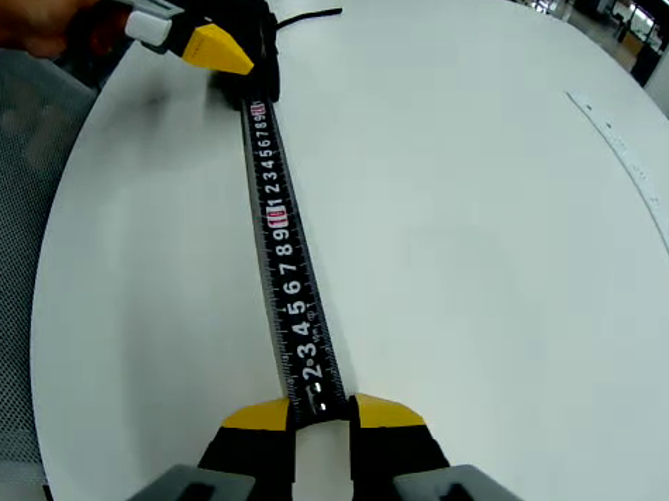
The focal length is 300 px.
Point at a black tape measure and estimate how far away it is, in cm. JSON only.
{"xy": [303, 349], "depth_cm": 11.7}
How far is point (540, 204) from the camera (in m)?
0.166
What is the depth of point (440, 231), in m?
0.159
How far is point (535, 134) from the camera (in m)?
0.197
